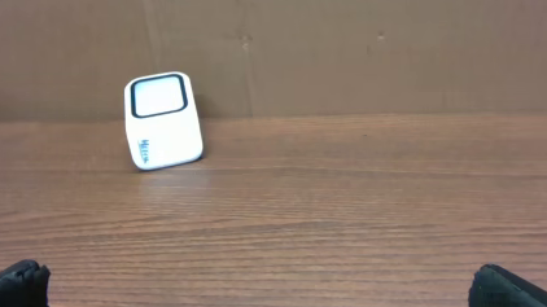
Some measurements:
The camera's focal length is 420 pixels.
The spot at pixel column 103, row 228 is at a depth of 437 mm.
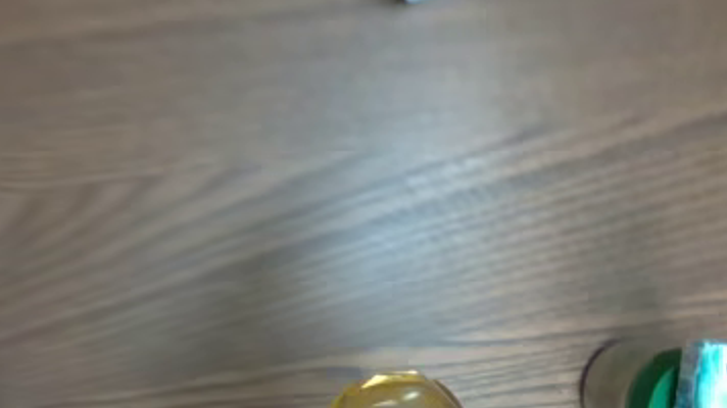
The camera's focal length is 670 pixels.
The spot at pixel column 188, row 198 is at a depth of 396 mm.
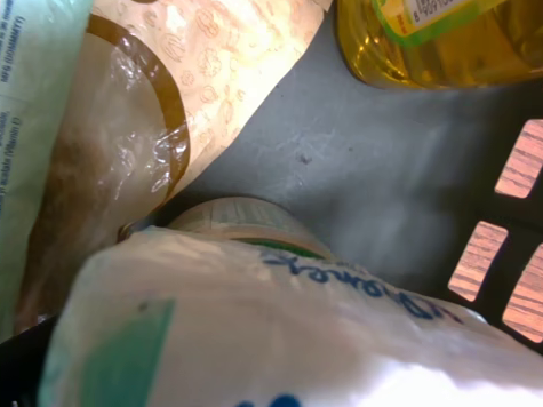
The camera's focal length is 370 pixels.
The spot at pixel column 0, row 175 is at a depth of 74 mm.
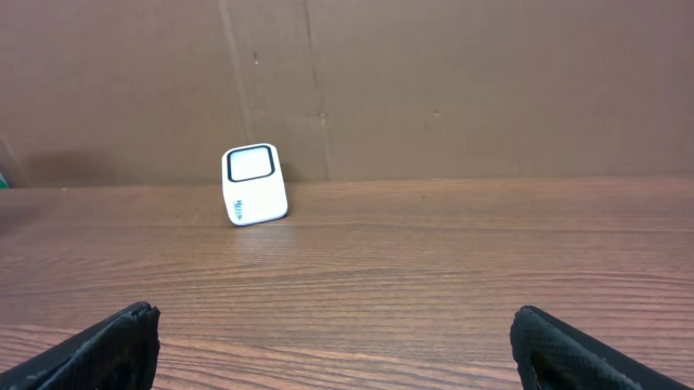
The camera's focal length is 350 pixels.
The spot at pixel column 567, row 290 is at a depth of 345 mm.
